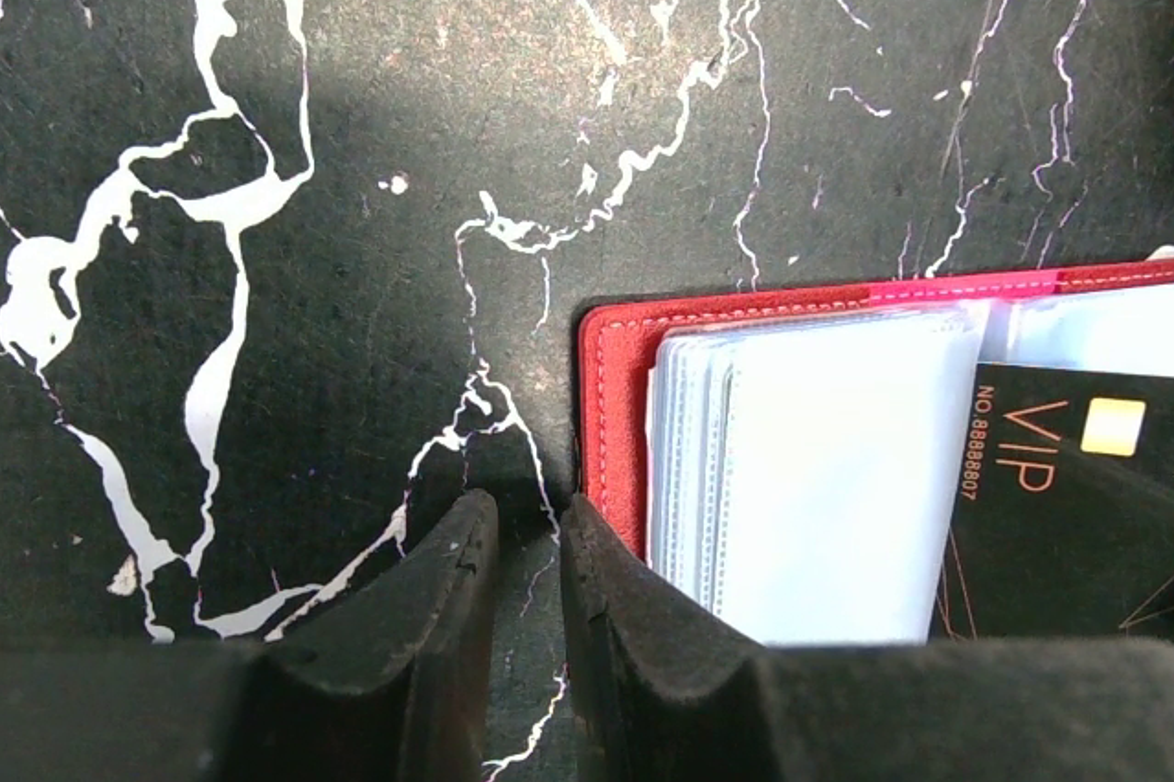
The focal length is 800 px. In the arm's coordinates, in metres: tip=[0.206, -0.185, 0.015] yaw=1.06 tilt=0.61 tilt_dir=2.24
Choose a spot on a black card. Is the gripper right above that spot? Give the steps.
Black card: at (1127, 469)
Spot straight below the gripper: (520, 502)
Gap right in the image ≈ 0.108 m
Gap up in the image ≈ 0.008 m
Image right, in the arm's axes = (cos(yaw), sin(yaw)) = (cos(1.06), sin(1.06)) = (0.489, 0.872)
Image up, in the arm's axes = (-sin(yaw), cos(yaw)) = (-0.872, 0.489)
Move = gap right · image right + gap up · image up = 0.108 · (0.489, 0.872) + 0.008 · (-0.872, 0.489) = (0.046, 0.098) m
New position = tip + move = (0.206, -0.185) + (0.046, 0.098) = (0.252, -0.087) m
Distance to move = √(0.046² + 0.098²) = 0.108 m
Lined up (within 0.02 m)? 0.108 ≥ 0.02, so no
